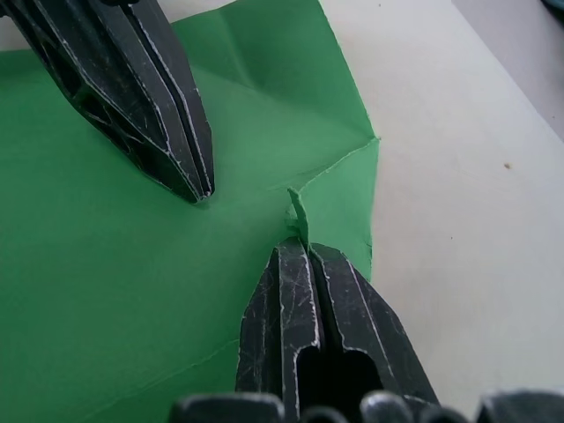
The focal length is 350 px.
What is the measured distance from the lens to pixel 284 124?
12.4 cm

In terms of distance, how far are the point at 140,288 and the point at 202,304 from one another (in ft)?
0.056

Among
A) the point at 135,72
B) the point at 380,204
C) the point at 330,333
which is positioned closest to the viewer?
the point at 330,333

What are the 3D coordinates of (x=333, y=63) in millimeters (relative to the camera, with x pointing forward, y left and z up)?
(137, -21, 58)

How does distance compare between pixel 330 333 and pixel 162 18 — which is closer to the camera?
pixel 330 333

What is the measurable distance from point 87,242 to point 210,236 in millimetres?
34

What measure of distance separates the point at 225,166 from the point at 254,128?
1.9 centimetres

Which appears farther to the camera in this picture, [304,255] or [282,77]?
[282,77]

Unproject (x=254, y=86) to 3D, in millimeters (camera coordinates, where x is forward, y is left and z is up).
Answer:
(135, 11, 48)

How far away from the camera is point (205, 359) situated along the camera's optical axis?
0.087 metres

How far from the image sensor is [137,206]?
0.102 m

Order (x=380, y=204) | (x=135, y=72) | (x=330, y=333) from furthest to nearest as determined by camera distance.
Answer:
(x=380, y=204) > (x=135, y=72) > (x=330, y=333)

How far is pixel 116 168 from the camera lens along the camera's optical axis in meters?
0.104

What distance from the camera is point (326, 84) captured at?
0.444ft

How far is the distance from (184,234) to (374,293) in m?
0.059

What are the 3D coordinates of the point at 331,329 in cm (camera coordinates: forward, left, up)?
(6.3, -0.9, -2.2)

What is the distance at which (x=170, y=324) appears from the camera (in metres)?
0.091

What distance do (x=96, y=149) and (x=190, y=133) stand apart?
0.103 ft

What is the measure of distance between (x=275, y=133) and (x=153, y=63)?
0.150 feet

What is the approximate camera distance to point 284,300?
0.213 feet

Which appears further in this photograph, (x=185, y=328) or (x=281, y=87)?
(x=281, y=87)

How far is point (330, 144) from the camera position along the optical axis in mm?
125

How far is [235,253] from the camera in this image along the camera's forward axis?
106 millimetres
